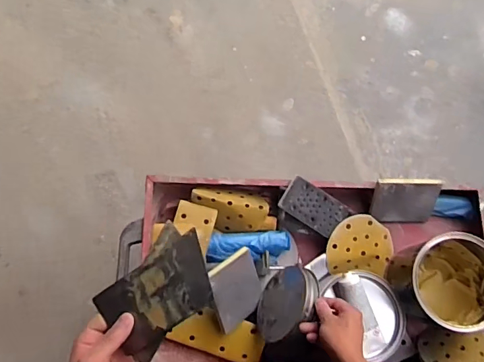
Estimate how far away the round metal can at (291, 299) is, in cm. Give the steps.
Endpoints: (285, 266), (285, 337)
True size ~ 12.1 cm
Size in pixels = 337 - 266 = 71 px
Focal length ~ 450 px
Distance from the camera = focal length * true size / size in pixels = 450 * 12.1 / 71 = 76.7 cm
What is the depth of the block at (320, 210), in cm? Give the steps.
Endpoints: (288, 184), (343, 220)
True size ~ 12.1 cm
Size in pixels = sqrt((343 - 288)**2 + (220 - 184)**2) = 66 px
Distance from the camera = focal length * true size / size in pixels = 450 * 12.1 / 66 = 82.5 cm
